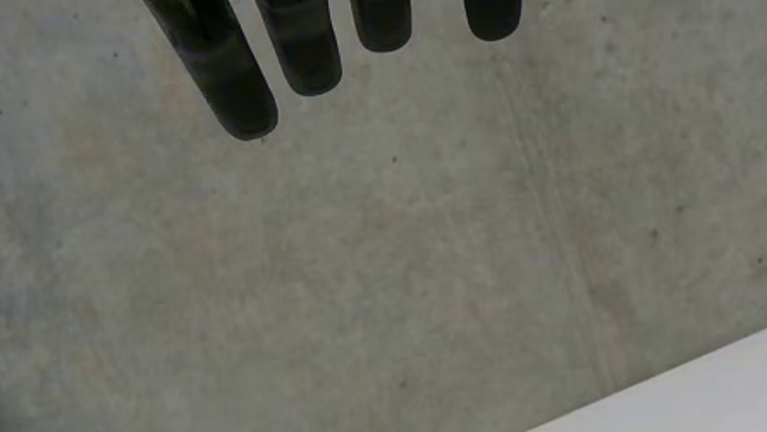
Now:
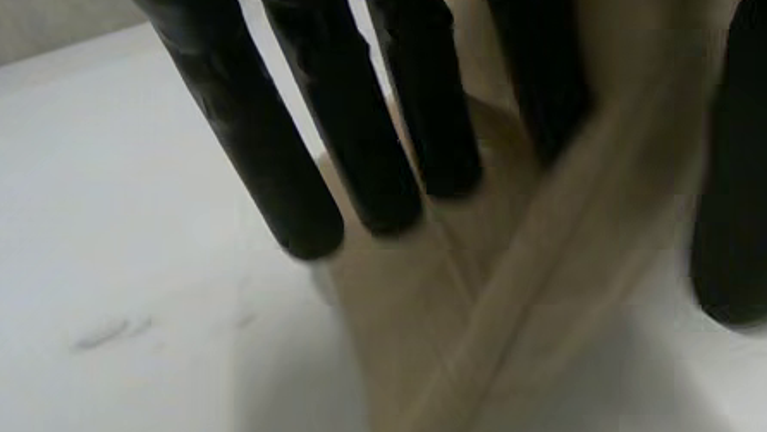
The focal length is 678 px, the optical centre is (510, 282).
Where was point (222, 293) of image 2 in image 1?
out of view
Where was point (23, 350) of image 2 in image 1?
out of view
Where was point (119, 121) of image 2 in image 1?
out of view
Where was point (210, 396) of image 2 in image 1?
out of view
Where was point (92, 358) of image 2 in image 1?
out of view
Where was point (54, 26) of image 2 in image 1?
out of view
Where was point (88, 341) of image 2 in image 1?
out of view
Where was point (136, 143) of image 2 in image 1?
out of view
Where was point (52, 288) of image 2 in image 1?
out of view
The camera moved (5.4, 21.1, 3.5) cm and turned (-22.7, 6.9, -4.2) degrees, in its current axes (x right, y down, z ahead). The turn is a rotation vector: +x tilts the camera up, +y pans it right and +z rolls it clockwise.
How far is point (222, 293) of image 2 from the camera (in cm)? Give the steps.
Same point in image 1: out of view, so can't triangulate
Estimated depth ≈ 22.9 cm
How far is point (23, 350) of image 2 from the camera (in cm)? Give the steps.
Same point in image 1: out of view, so can't triangulate
Estimated depth ≈ 22.6 cm
